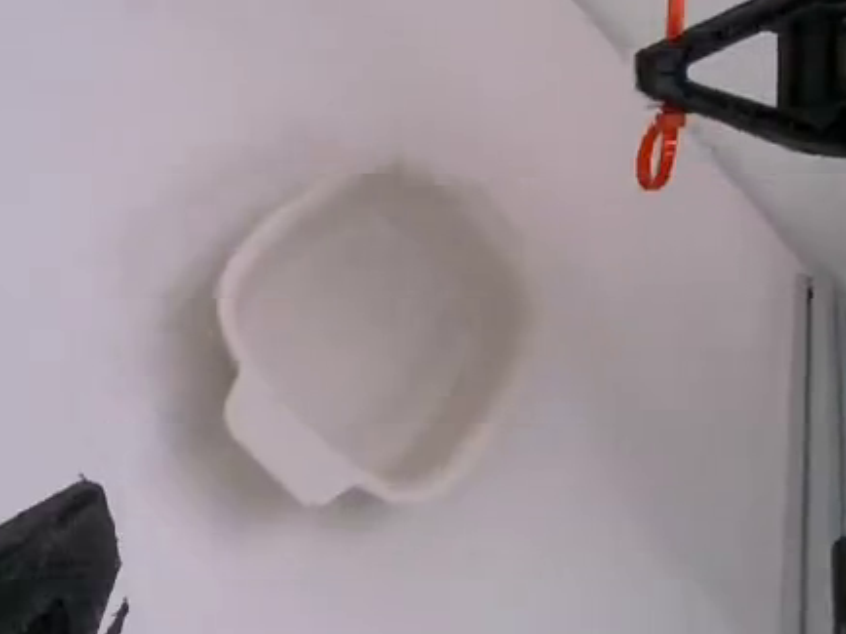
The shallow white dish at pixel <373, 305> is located 13.0 in from the end effector's fingertips.
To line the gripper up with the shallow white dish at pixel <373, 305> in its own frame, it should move 2.4 in to the left and 5.6 in down.
